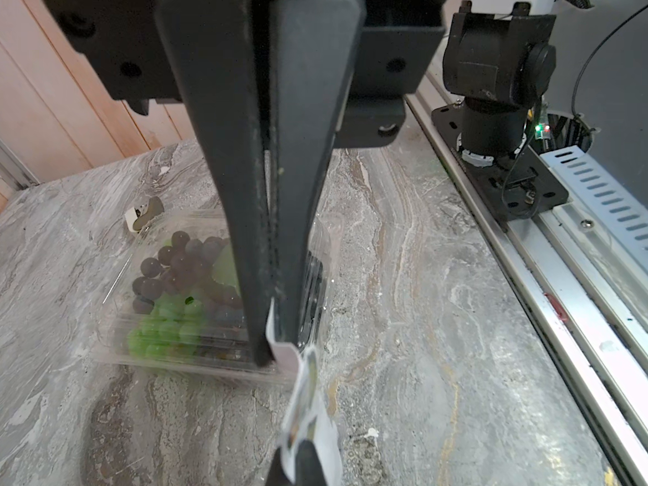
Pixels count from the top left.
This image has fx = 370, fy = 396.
**what depth is the spot at pixel (413, 374) at
Report lengths in meters.**
0.301 meters

**How far away does the spot at pixel (581, 216) sit from the point where this was shot? Report lengths in meters.**
0.362 meters

**I need to know which of the spot at pixel (330, 464) and the spot at pixel (248, 301) is farther from the camera.**
the spot at pixel (330, 464)

**How far away does the spot at pixel (49, 323) sit from the point where this was shot? Report lengths in meters.**
0.421 meters

**Let me know the depth of the spot at pixel (174, 316). Report lengths in meters.**
0.310 meters

**How far away does the spot at pixel (245, 388) sit from the point where this was shot? Report lengths in meters.**
0.322 meters

